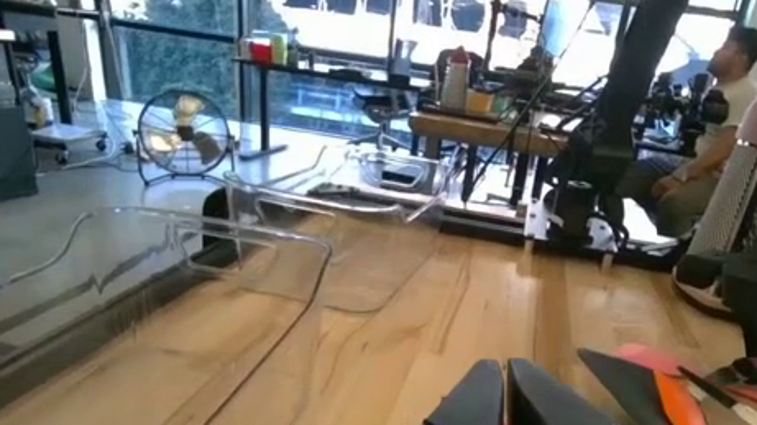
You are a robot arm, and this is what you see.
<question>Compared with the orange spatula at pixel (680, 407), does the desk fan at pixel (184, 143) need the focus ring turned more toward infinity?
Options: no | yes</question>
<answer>yes</answer>
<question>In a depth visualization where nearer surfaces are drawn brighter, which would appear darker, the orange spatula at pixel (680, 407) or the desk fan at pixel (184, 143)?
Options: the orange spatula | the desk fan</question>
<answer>the desk fan</answer>
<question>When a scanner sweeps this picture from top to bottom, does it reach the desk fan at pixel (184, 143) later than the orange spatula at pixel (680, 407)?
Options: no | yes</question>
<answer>no</answer>
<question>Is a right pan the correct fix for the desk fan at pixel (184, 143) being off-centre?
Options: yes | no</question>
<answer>no</answer>
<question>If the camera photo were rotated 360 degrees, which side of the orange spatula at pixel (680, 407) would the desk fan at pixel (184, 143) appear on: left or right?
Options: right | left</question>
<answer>left</answer>
